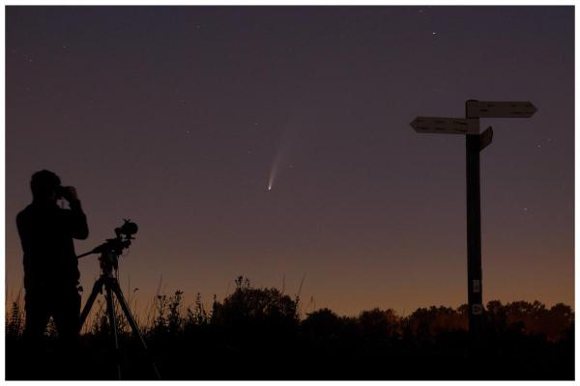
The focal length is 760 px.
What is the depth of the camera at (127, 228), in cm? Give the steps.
Edge pixels: (114, 229), (138, 229)
Actual span ≈ 21.4 cm
Span in pixels = 138 − 114 = 24 px
Depth = focal length × actual span ÷ span in pixels = 760 × 21.4 ÷ 24 = 677.7 cm
